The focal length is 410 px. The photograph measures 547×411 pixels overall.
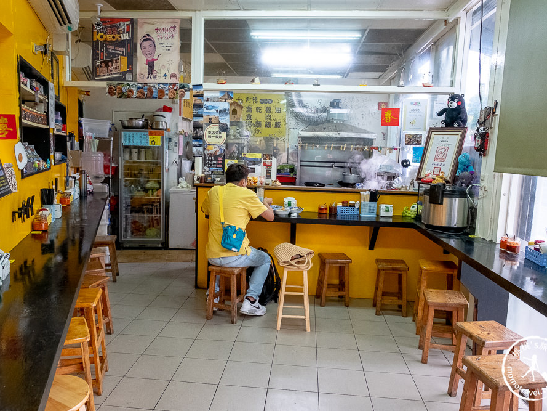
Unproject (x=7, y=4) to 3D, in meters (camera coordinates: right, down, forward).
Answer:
(-1.64, -1.24, 2.53)

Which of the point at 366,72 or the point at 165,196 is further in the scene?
the point at 165,196

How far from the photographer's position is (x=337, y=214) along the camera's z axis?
14.1 feet

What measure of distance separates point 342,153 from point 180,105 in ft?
9.86

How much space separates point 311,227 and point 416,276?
1.27 metres

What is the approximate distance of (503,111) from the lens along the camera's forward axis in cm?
306

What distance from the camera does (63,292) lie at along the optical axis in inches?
74.1

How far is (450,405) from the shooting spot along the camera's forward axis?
2.58m

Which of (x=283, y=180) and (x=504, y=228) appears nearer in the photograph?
(x=504, y=228)

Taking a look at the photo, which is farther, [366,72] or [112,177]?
[112,177]

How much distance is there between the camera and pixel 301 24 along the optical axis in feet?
14.8

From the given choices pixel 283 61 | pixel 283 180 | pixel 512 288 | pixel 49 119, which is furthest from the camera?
pixel 283 180

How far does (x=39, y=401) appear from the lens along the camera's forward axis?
44.1 inches

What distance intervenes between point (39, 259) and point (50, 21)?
7.31ft

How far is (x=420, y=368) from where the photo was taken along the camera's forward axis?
3.04 metres

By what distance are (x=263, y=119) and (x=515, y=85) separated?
4.07 meters

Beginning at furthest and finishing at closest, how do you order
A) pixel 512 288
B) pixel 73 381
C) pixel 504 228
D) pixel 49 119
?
1. pixel 49 119
2. pixel 504 228
3. pixel 512 288
4. pixel 73 381

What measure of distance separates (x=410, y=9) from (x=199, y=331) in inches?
152

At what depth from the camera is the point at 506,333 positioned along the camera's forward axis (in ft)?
7.63

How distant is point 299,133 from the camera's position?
21.9ft

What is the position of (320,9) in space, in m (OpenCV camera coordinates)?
(0.50, -2.09, 4.41)

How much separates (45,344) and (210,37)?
396 cm

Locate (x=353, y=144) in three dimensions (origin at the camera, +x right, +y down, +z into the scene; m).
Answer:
(1.29, -0.98, 6.65)
